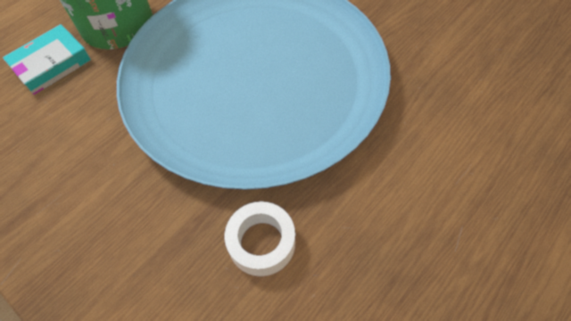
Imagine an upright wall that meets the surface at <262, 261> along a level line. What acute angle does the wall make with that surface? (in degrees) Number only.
90
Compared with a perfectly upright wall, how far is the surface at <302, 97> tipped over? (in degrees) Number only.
90
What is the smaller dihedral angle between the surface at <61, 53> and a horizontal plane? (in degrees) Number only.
0
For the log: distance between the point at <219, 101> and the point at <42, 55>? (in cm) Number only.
17.5
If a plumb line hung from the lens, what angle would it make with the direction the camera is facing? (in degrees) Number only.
30
